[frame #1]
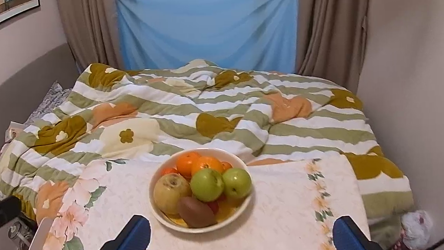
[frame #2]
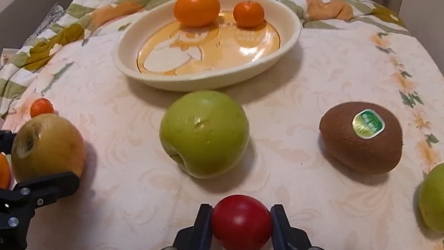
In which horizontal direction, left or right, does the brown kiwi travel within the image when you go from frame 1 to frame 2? Right
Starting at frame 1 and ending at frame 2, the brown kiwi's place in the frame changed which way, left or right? Right
